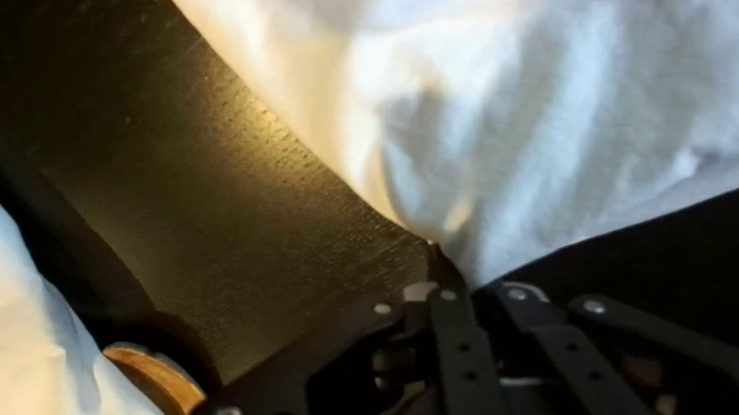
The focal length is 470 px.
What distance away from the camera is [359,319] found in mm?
114

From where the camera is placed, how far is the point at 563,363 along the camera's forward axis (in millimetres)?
91

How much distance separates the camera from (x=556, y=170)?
0.129 m

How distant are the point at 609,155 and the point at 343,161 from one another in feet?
0.243

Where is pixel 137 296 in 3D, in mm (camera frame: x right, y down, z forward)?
(-119, 46, 242)

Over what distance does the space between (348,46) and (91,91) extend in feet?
0.373

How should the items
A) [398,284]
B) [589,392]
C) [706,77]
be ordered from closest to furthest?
[589,392]
[706,77]
[398,284]

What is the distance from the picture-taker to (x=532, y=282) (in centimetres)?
21.0

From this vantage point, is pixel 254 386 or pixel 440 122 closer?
pixel 254 386

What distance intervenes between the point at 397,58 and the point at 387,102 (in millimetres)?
12

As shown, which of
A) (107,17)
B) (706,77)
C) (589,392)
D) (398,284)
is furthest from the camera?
(398,284)

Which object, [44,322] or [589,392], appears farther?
[44,322]

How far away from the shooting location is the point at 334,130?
0.462 feet

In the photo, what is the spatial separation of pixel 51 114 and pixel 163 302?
10.3 centimetres

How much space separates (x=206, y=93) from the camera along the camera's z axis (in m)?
0.180

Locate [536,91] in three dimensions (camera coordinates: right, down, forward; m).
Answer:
(0.045, -0.031, 0.126)

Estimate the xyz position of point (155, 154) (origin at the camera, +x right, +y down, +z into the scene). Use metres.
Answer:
(-0.089, -0.022, 0.196)

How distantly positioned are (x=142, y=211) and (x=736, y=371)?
21.4cm

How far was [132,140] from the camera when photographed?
0.635 ft

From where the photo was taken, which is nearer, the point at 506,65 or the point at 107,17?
the point at 506,65

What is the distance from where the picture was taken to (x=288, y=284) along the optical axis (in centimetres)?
22.6

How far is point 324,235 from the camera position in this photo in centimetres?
20.9

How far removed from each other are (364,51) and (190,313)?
0.175 m
